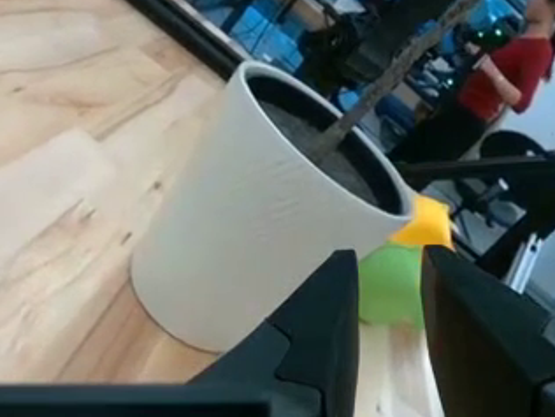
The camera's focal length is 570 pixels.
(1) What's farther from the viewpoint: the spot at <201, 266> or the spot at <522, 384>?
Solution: The spot at <201, 266>
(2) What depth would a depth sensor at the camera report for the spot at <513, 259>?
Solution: Approximately 785 millimeters
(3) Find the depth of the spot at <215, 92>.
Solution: Approximately 679 millimeters
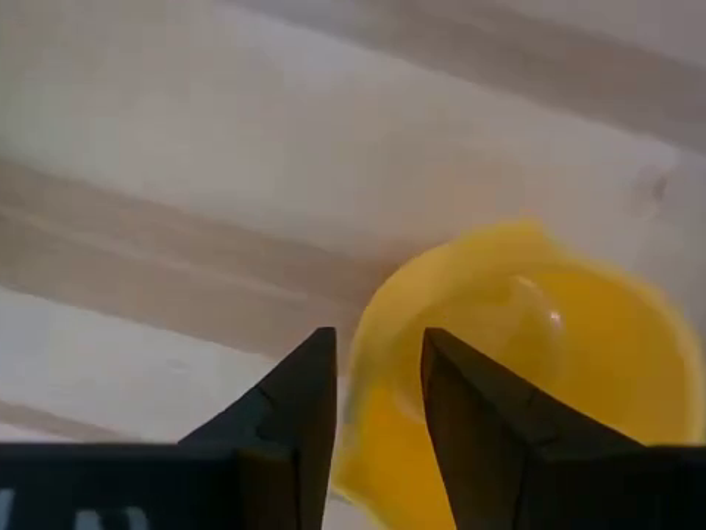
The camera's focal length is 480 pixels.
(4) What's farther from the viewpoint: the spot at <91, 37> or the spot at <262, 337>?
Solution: The spot at <262, 337>
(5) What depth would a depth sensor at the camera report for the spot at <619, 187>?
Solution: Approximately 137 millimeters
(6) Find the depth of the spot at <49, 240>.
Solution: Approximately 128 millimeters
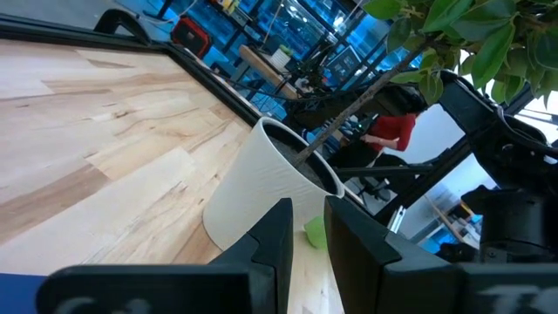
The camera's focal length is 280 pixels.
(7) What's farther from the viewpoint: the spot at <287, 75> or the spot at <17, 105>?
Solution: The spot at <287, 75>
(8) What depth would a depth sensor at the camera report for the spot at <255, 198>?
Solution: Approximately 295 millimeters
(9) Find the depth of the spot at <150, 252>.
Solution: Approximately 262 millimeters
